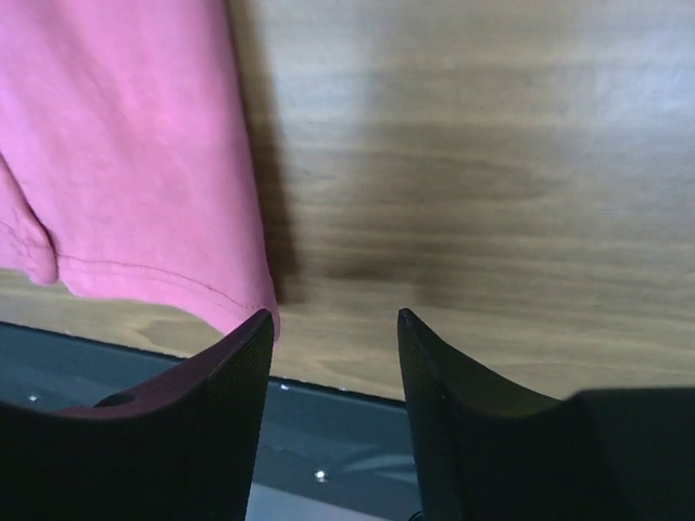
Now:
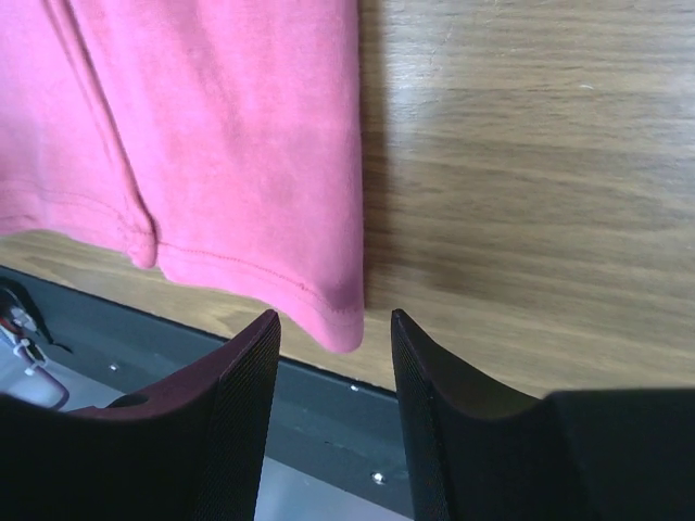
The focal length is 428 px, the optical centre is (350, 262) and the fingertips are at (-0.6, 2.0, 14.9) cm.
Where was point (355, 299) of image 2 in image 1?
[263, 294]
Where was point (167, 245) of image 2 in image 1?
[68, 258]
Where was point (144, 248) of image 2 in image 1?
[43, 262]
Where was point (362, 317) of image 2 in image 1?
[276, 313]
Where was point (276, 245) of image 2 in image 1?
[179, 248]
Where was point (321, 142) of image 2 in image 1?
[205, 136]
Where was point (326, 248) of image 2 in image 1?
[226, 245]
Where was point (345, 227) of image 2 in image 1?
[242, 222]
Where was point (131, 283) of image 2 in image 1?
[39, 304]
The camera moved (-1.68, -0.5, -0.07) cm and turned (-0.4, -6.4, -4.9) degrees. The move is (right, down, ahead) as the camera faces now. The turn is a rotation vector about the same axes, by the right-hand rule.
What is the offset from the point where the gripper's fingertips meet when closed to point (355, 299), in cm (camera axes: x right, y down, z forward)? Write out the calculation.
In image 1: (263, 294)
Lens distortion: small
With the camera's turn undone = (263, 294) rotated by (0.4, 6.4, 4.9) degrees = (310, 285)
Parallax in x = 310 - 355 = -45 px
Pixels from centre = 310 - 350 = -40 px
Depth = (focal length * move right - pixels from centre * move ahead) / parallax = (428 * (-1.68) - (-40) * (-0.07)) / (-45) = (-719.04 - 2.8) / (-45) = -721.84 / (-45) = 16.0 cm
Right of the camera = (x - centre x) * depth / focal length = (355 - 350) * 16.0 / 428 = 0.2 cm
Down from the camera = (y - centre y) * depth / focal length = (299 - 262) * 16.0 / 428 = 1.4 cm
From the fingertips = (right, down, depth) - fingertips = (0.2, 1.4, 16.0) - (-0.6, 2.0, 14.9) = (0.8, -0.6, 1.1) cm
Is that point where the fingertips would close? maybe
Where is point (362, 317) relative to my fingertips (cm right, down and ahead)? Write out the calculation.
In image 1: (276, 313)
Lens distortion: small
With the camera's turn undone = (276, 313) rotated by (0.4, 6.4, 4.9) degrees = (321, 305)
Parallax in x = 321 - 362 = -41 px
Pixels from centre = 321 - 350 = -29 px
Depth = (focal length * move right - pixels from centre * move ahead) / parallax = (428 * (-1.68) - (-29) * (-0.07)) / (-41) = (-719.04 - 2.03) / (-41) = -721.07 / (-41) = 17.6 cm
Right of the camera = (x - centre x) * depth / focal length = (362 - 350) * 17.6 / 428 = 0.5 cm
Down from the camera = (y - centre y) * depth / focal length = (317 - 262) * 17.6 / 428 = 2.3 cm
From the fingertips = (right, down, depth) - fingertips = (0.5, 2.3, 17.6) - (-0.6, 2.0, 14.9) = (1.1, 0.3, 2.7) cm
Is that point where the fingertips would close? no
